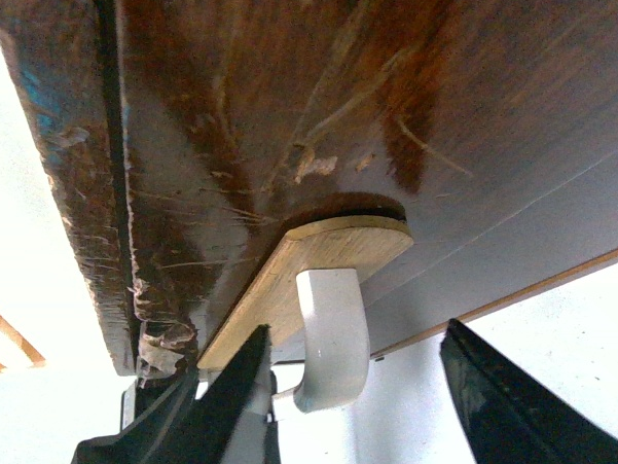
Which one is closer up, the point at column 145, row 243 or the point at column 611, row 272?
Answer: The point at column 145, row 243
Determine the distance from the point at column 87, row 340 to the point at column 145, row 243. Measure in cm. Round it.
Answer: 17 centimeters
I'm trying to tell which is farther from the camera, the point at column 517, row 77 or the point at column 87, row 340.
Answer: The point at column 87, row 340
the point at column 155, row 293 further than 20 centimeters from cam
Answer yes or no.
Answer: No
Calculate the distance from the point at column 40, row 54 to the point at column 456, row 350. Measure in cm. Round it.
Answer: 9 centimeters
